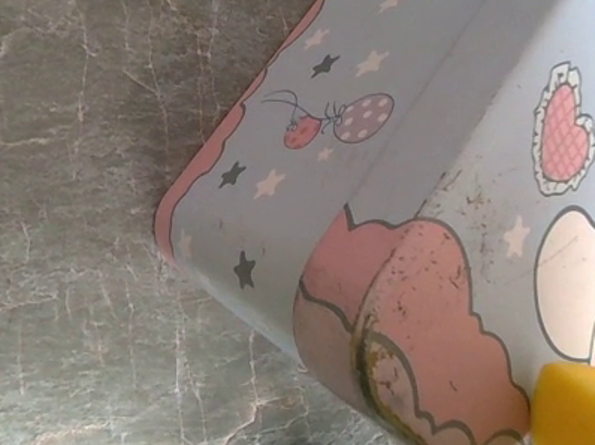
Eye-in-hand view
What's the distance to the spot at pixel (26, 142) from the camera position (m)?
0.11

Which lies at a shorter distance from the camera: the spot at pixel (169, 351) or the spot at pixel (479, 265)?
spot at pixel (479, 265)

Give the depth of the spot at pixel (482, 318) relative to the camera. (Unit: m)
0.09

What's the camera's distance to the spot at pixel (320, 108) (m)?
0.11

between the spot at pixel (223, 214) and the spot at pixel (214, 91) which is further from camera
spot at pixel (214, 91)

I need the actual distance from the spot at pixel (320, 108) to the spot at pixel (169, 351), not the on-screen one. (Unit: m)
0.07

